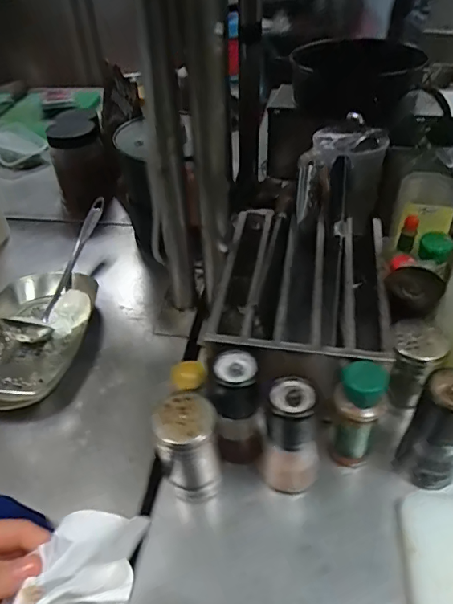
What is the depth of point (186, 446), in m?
0.46
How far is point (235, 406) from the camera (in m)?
0.48
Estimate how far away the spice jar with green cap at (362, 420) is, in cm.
50.0
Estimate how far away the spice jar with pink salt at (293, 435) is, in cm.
47.7
